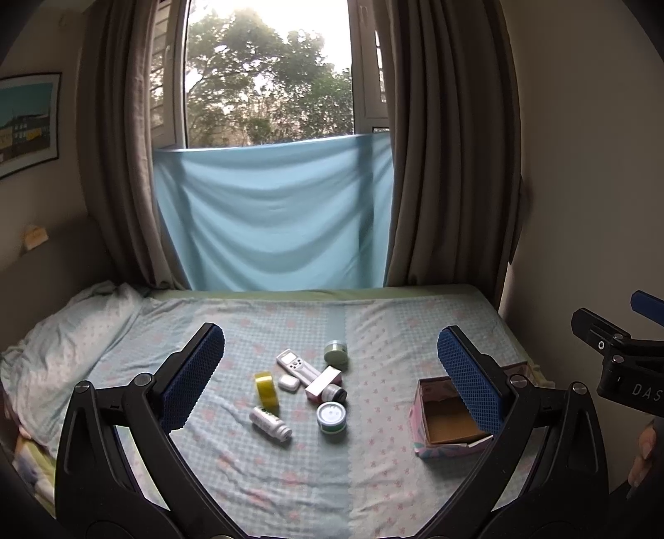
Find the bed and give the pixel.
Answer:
[374, 477]

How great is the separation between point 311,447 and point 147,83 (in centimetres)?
148.4

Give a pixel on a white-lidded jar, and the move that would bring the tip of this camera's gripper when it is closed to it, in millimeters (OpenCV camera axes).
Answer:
(331, 417), offset (-1, 339, 366)

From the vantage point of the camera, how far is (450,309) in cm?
87.4

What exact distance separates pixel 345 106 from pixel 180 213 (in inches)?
38.69

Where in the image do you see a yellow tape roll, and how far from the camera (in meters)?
(267, 388), 0.540 meters

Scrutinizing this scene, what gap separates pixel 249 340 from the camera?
2.631 ft

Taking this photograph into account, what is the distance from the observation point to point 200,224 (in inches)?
47.05

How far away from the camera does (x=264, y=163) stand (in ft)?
3.56

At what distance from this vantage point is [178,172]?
3.556ft

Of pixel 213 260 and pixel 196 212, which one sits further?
pixel 213 260

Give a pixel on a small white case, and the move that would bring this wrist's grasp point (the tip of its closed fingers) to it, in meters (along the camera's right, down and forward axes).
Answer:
(289, 382), offset (-0.118, 0.318, 0.501)

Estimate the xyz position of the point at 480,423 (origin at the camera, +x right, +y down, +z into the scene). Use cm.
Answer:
(5.6, 6.4, 6.8)

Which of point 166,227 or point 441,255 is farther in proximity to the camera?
point 166,227

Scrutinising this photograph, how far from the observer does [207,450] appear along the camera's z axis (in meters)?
0.42

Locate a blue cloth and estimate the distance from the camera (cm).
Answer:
(274, 216), 117.7 cm

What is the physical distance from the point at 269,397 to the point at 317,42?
1.38 meters

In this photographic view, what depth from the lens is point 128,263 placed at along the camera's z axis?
1077 millimetres

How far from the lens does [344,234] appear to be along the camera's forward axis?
3.965 ft

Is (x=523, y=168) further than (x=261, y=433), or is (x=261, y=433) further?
(x=523, y=168)

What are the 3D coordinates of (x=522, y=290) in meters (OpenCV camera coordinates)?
(0.809, 0.157, 0.857)

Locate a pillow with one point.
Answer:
(58, 344)

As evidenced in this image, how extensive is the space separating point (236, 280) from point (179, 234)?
414 mm
